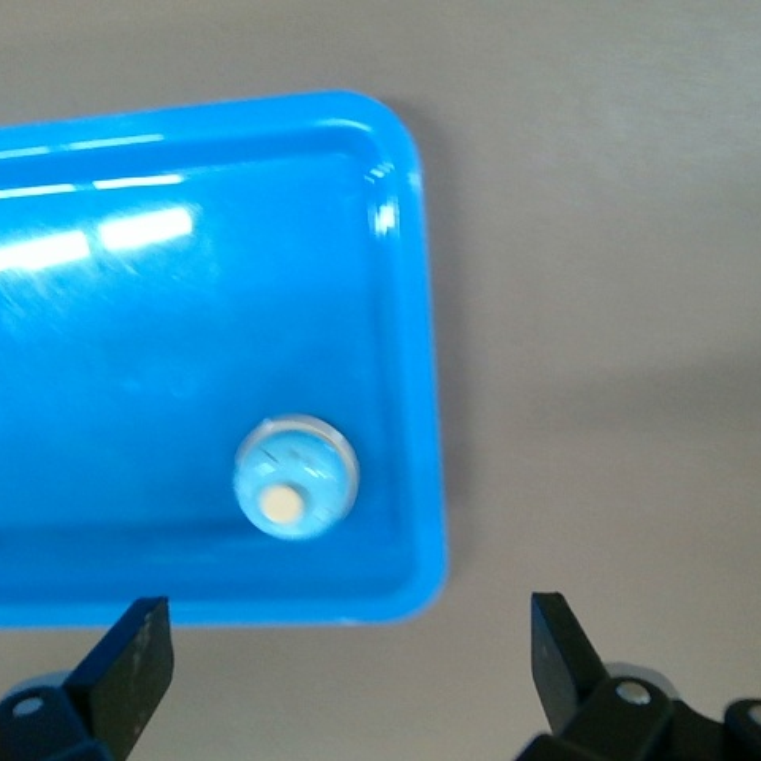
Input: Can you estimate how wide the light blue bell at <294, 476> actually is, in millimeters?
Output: 64 mm.
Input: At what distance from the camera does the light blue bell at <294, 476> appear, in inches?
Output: 11.7 in.
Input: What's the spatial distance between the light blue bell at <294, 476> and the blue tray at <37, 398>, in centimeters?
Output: 15.9 cm.
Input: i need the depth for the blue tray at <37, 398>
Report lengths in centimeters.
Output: 33.9 cm.
